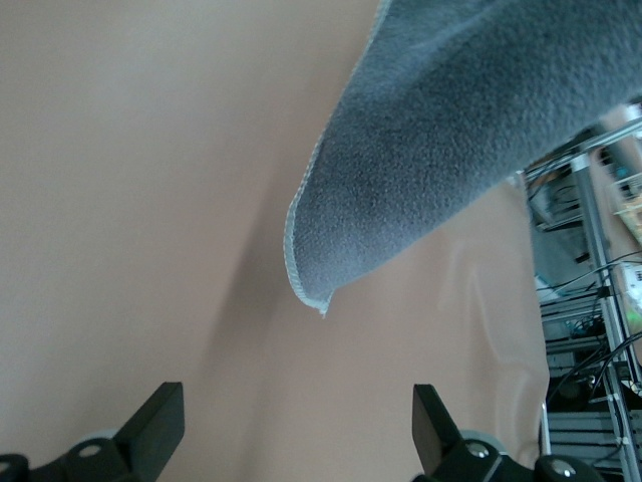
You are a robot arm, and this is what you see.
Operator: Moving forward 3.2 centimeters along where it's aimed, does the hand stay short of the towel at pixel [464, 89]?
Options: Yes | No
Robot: No
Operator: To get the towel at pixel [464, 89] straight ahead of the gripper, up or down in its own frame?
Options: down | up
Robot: up
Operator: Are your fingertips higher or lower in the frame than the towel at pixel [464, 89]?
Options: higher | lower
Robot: lower
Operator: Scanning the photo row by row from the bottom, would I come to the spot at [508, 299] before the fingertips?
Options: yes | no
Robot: no
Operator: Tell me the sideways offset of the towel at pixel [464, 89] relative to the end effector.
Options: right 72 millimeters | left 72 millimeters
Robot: right 72 millimeters
